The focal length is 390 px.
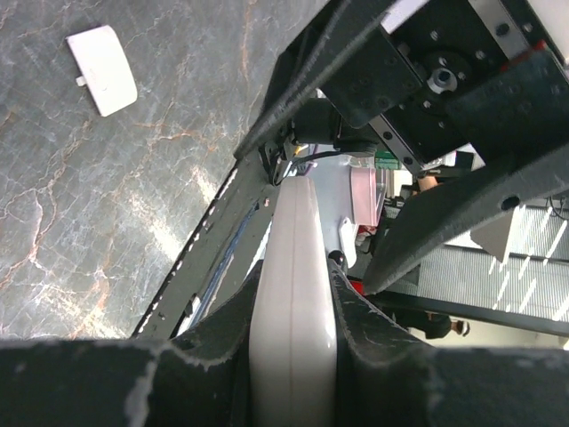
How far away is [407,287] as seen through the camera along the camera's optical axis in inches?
159.73

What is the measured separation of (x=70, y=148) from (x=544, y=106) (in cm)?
25.6

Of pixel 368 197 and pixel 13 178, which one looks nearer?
pixel 13 178

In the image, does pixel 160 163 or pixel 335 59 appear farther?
pixel 160 163

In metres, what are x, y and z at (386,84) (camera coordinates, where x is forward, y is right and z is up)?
(0.198, 0.053, 0.067)

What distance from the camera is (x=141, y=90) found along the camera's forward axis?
0.283 m

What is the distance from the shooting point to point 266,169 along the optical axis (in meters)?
0.486

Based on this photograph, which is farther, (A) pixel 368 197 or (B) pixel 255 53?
(A) pixel 368 197

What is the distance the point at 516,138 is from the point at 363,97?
8.0 cm

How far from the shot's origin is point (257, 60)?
0.440 m

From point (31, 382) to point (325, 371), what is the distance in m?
0.047

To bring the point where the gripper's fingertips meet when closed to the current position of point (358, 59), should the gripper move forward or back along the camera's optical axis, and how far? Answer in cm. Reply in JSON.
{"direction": "forward", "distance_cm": 4.6}

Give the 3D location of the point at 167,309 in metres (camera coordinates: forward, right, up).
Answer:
(0.340, -0.102, -0.084)

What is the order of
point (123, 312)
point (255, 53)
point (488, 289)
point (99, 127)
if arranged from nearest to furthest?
1. point (99, 127)
2. point (123, 312)
3. point (255, 53)
4. point (488, 289)

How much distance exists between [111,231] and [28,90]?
0.334 feet

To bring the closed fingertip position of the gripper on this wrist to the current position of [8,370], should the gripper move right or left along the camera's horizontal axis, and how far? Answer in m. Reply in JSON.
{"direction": "left", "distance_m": 0.028}

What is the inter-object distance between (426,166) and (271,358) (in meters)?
0.187

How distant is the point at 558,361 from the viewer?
32 millimetres

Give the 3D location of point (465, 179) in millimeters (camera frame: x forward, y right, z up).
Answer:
(196, 94, 18)

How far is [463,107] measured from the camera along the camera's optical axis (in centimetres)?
18.4

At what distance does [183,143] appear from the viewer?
1.098 ft

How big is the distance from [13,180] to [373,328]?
21.0cm

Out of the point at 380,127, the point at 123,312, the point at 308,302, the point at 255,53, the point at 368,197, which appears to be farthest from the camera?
the point at 368,197

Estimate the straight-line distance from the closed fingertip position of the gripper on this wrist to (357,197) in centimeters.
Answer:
83.1

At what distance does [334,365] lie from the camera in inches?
2.74

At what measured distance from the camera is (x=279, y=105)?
167 millimetres

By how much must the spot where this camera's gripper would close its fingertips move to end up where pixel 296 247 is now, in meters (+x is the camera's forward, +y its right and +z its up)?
(-0.049, -0.001, 0.010)
